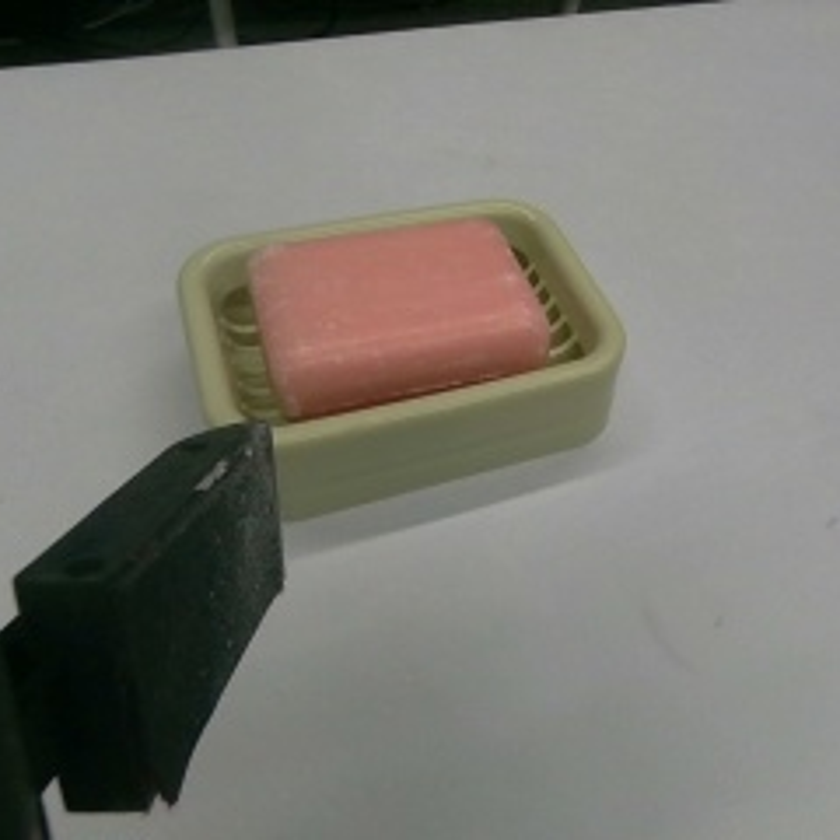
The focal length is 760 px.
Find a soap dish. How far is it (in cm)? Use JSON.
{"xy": [358, 456], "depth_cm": 20.3}
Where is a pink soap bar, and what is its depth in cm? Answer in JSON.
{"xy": [397, 309], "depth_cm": 20.5}
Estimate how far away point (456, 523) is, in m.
0.22
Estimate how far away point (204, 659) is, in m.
0.08
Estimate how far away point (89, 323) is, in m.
0.25
